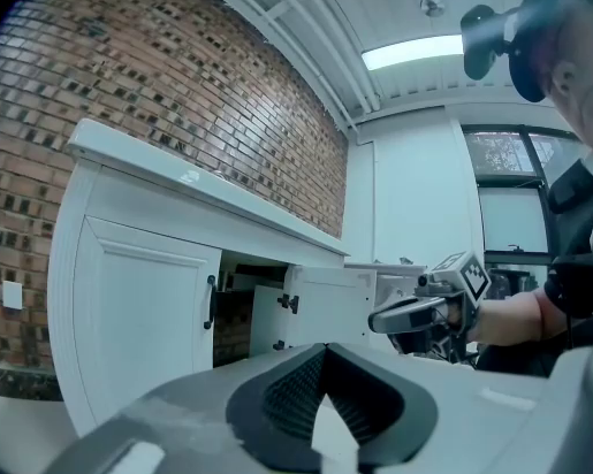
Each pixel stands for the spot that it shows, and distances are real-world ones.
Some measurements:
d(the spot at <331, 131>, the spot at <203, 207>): 185 centimeters
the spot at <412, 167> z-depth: 150 centimeters
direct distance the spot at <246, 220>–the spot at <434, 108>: 253 centimeters
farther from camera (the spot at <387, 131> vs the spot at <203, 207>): the spot at <387, 131>
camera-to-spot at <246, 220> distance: 47 centimeters
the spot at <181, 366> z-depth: 30 centimeters
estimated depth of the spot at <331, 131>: 176 centimeters
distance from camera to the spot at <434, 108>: 146 centimeters
